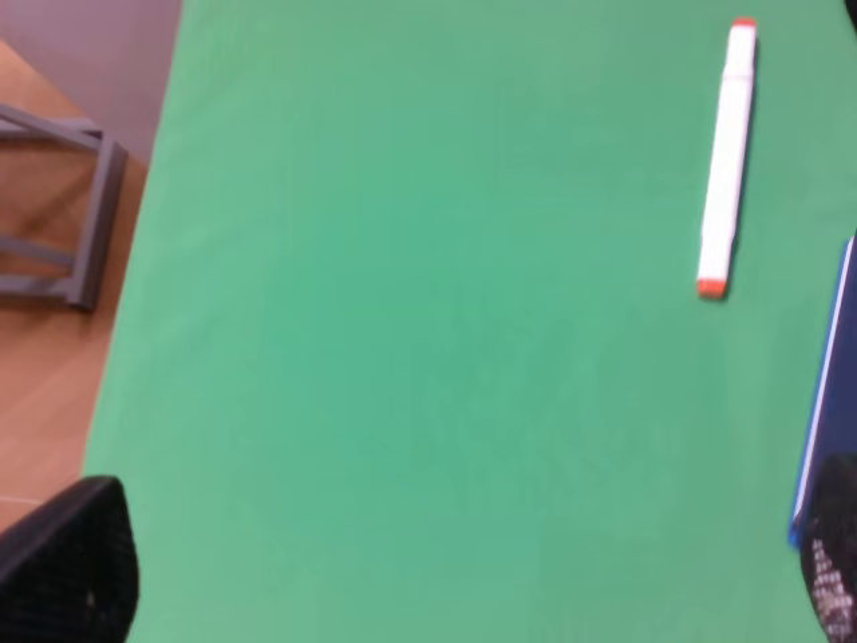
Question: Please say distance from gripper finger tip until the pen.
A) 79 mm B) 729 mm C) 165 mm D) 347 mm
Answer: D) 347 mm

